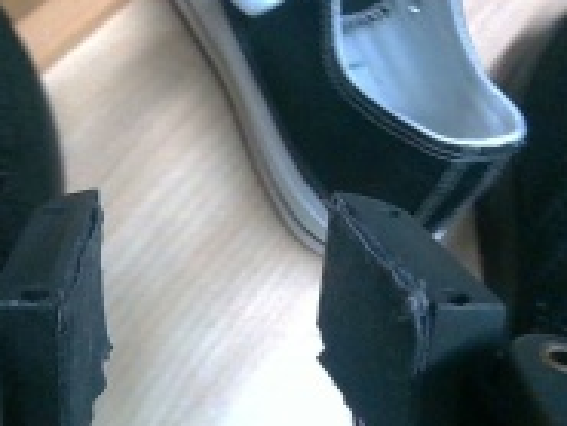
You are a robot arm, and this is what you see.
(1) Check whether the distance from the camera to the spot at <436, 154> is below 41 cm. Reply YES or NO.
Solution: YES
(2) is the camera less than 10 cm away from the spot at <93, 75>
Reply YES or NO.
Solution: NO
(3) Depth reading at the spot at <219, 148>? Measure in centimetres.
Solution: 27.1
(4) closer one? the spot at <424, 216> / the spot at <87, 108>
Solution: spot at <424, 216>
